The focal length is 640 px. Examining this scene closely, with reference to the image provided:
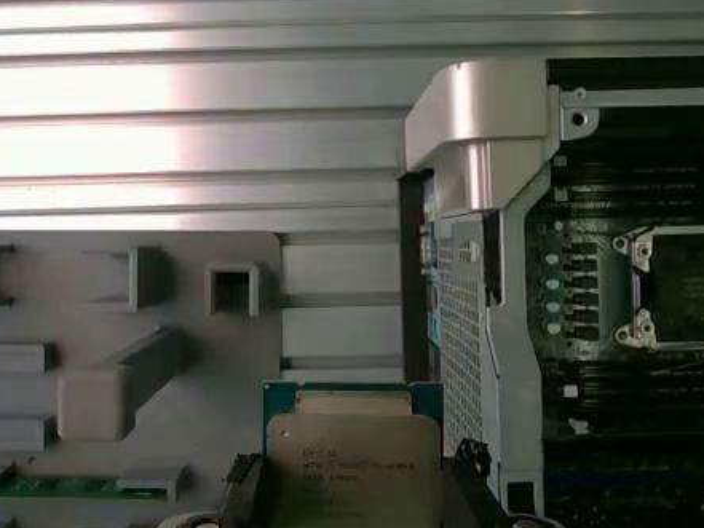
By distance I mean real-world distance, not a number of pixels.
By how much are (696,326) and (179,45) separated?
0.367 m

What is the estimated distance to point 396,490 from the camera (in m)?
0.157

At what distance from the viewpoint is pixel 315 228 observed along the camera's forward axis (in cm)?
40.5

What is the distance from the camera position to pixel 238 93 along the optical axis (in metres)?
0.399

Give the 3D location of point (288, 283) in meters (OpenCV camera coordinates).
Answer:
(-0.041, 0.012, 0.405)

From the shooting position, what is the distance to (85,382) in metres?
0.257

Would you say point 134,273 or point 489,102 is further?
point 134,273

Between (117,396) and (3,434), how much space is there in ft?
0.588

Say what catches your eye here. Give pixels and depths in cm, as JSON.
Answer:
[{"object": "motherboard socket", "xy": [695, 287], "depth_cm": 39.5}, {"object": "cpu", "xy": [348, 472], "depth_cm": 15.7}, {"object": "slatted table", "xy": [158, 31], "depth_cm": 39.6}]

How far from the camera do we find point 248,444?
40.1cm

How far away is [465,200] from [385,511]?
5.36 inches

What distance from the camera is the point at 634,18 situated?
0.410m

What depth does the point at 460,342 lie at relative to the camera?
0.300 meters

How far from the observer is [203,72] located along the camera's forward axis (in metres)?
0.398

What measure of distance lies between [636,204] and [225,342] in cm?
26.6

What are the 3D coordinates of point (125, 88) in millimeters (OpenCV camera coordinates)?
(-147, -114, 396)

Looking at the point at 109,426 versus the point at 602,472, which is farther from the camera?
the point at 602,472

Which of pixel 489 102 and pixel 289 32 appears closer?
pixel 489 102
